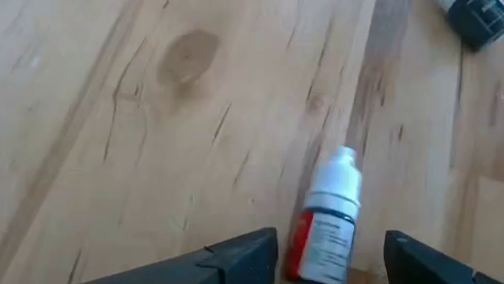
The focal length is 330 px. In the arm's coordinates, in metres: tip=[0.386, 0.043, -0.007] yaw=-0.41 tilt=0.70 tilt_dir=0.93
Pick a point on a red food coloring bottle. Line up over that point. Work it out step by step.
Red food coloring bottle: pixel (325, 236)
Spot straight below the gripper: (334, 242)
Error right in the image ≈ -0.006 m
Error up in the image ≈ -0.001 m
Image right, in the arm's axes = (cos(yaw), sin(yaw)) = (cos(-0.41), sin(-0.41)) = (0.917, -0.399)
Image up, in the arm's axes = (-sin(yaw), cos(yaw)) = (0.399, 0.917)
Move = error right * image right + error up * image up = -0.006 * (0.917, -0.399) + (-0.001) * (0.399, 0.917) = (-0.006, 0.001) m
Goal = tip + move = (0.386, 0.043) + (-0.006, 0.001) = (0.380, 0.044) m
Length of the move = sqrt((-0.006)^2 + 0.001^2) = 0.006 m
Lined up already (within 0.02 m)? 0.006 < 0.02, so yes
